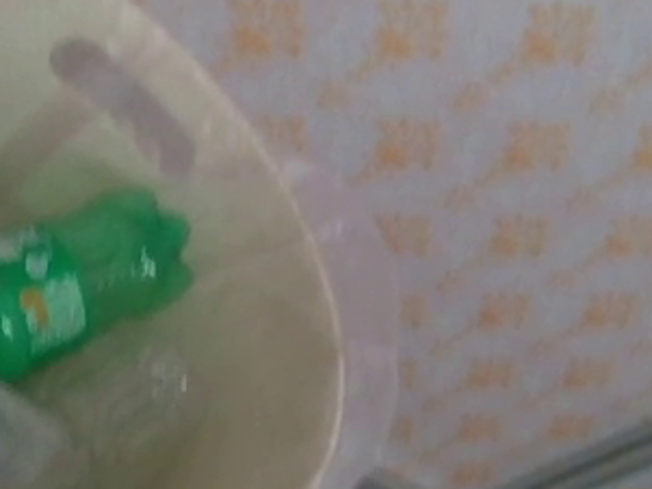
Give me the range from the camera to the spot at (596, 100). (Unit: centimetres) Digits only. 60.8
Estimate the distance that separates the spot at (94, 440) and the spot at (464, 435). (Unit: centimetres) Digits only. 64.2
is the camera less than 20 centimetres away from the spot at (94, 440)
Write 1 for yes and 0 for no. 0
